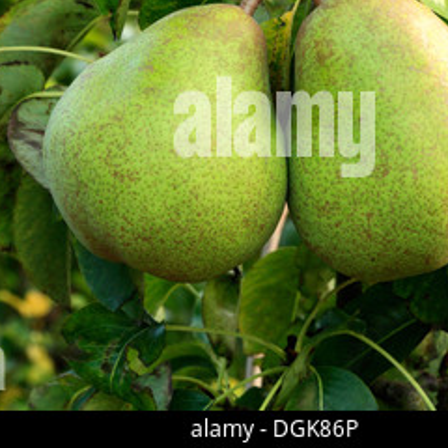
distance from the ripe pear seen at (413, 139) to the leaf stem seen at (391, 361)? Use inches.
4.7 inches
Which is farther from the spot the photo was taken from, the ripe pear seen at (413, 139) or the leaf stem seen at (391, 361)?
the leaf stem
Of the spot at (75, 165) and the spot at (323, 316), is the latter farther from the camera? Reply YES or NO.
YES
